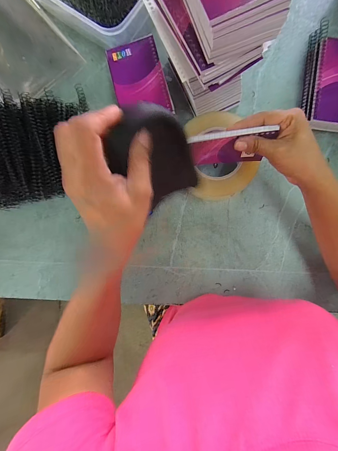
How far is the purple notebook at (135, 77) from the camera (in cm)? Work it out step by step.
Opposite edges: (150, 35), (172, 111)
Actual size ≈ 12.7 cm
Apparent size = √((172 - 150)² + (111 - 35)²) = 79 px
Focal length ≈ 210 px
Distance from the camera = focal length × actual size / apparent size = 210 × 12.7 / 79 = 33.8 cm
